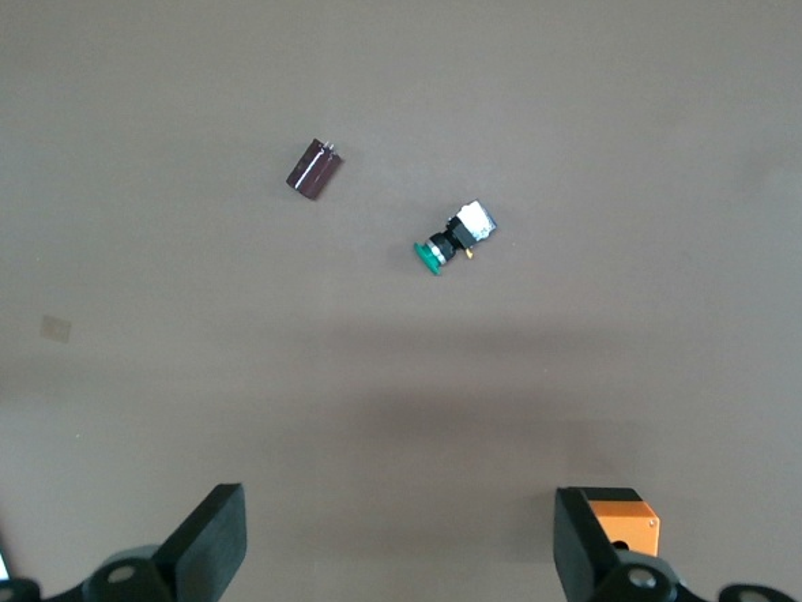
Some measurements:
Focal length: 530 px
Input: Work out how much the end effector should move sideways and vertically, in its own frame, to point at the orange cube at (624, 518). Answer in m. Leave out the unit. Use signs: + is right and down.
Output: 0.195, 0.186
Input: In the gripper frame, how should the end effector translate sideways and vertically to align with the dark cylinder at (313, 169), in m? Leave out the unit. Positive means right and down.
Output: -0.105, -0.151
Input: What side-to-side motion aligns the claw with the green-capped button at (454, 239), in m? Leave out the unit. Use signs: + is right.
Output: 0.029
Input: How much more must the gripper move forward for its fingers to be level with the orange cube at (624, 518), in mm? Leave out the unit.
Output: 328
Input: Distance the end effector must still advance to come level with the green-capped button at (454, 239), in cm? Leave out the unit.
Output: 35.8
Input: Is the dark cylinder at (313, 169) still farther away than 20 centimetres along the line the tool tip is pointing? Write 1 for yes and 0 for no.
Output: 1
